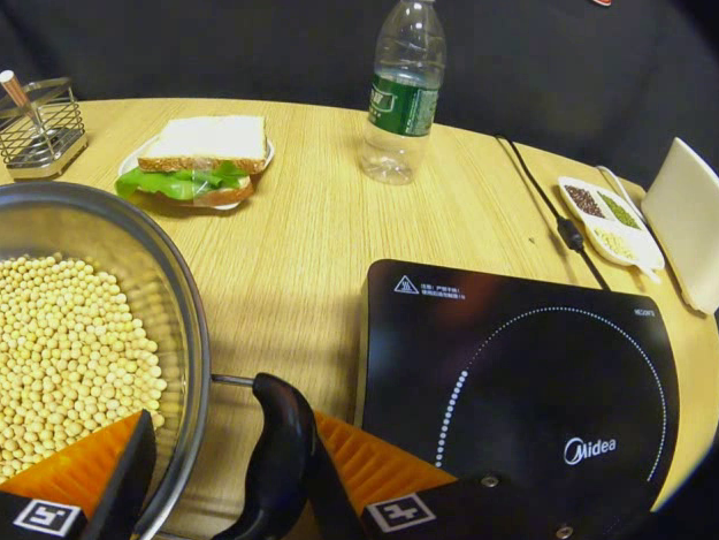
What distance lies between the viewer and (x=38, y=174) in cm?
28.7

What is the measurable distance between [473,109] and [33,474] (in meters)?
0.713

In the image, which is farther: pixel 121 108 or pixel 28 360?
pixel 121 108

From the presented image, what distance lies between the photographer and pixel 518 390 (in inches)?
6.85

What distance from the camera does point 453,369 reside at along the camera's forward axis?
175 millimetres

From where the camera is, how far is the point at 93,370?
158 mm

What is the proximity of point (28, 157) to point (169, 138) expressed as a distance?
0.613 ft

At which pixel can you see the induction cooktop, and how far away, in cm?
[515,375], 18.1 cm

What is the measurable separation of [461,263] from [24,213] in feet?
1.070

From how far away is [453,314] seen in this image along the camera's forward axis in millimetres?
200

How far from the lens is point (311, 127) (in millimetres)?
453

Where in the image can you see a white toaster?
(700, 227)

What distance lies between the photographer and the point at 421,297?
0.205 m

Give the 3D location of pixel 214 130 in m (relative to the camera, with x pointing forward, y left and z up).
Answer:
(0.327, 0.129, 0.156)

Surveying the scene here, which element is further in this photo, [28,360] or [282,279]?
[282,279]

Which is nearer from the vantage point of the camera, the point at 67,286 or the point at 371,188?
the point at 67,286

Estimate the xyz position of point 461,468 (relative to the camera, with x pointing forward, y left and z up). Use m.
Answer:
(0.140, -0.053, -0.091)

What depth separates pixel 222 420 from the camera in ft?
0.570

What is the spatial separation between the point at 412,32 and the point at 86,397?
1.263 feet
